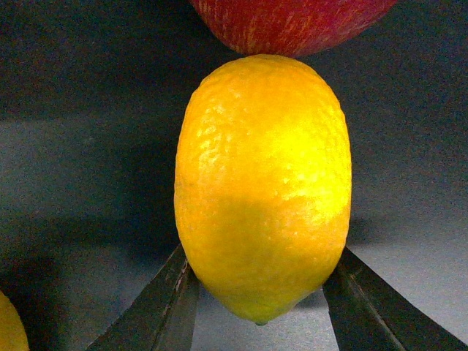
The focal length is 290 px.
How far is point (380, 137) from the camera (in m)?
0.109
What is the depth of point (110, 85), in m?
0.113
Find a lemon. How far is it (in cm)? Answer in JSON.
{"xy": [263, 190], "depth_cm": 6.5}
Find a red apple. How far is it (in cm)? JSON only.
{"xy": [292, 25], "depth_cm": 6.7}
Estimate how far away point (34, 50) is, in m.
0.114
